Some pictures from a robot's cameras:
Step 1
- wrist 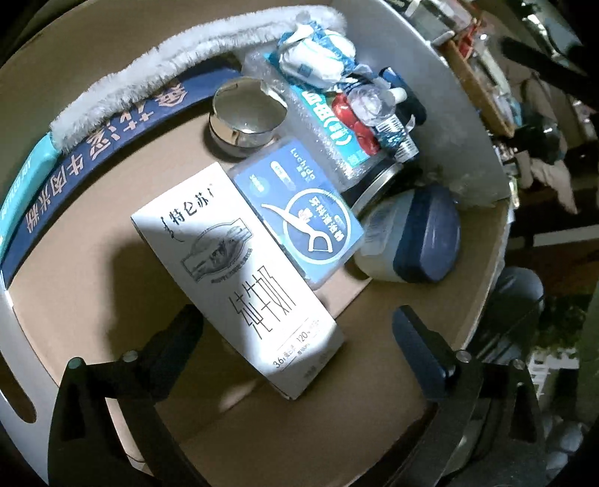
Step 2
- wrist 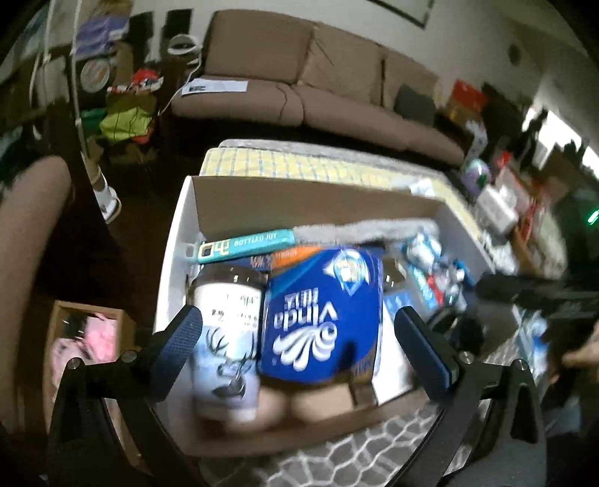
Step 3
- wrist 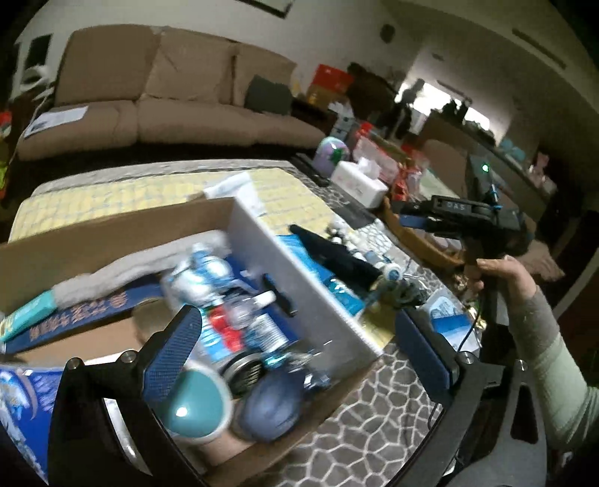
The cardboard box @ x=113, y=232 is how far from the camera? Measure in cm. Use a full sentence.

The image puts the cardboard box @ x=113, y=232 at a depth of 18.7 cm.

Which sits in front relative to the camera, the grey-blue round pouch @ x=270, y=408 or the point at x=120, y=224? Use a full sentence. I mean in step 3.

When the grey-blue round pouch @ x=270, y=408 and the point at x=120, y=224 are compared by distance to the camera, the closer is the grey-blue round pouch @ x=270, y=408.

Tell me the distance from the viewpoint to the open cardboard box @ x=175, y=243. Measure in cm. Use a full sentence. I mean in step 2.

The depth of the open cardboard box @ x=175, y=243 is 16.8 cm.

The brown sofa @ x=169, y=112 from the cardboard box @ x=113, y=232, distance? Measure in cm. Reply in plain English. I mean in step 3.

Straight-line distance, the brown sofa @ x=169, y=112 to the cardboard box @ x=113, y=232: 98.0 cm.

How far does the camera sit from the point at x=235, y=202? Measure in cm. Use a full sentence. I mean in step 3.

The point at x=235, y=202 has a depth from the camera of 28.6 cm.

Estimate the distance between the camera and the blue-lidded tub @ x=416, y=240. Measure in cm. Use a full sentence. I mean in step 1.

The camera's distance to the blue-lidded tub @ x=416, y=240 comes out to 13.4 cm.

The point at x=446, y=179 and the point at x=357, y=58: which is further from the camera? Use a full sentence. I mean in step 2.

In terms of distance to the camera, between the point at x=446, y=179 and the point at x=357, y=58 the larger belongs to the point at x=357, y=58.

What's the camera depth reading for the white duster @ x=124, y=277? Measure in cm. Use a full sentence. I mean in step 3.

The range from the camera to the white duster @ x=124, y=277 is 20.1 cm.

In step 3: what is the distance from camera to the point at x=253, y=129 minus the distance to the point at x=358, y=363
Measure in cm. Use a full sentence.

Measured from the camera, the point at x=253, y=129 sits behind the point at x=358, y=363 by 91.7 cm.

